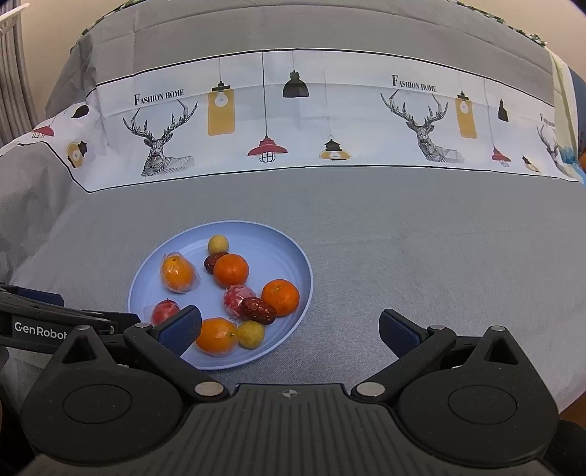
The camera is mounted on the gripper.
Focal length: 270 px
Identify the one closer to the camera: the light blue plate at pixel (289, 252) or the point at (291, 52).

the light blue plate at pixel (289, 252)

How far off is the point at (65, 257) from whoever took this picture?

0.335 m

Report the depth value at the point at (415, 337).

0.095 m

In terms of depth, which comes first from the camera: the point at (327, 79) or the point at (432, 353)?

the point at (432, 353)

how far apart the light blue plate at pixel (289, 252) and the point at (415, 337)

0.231 m

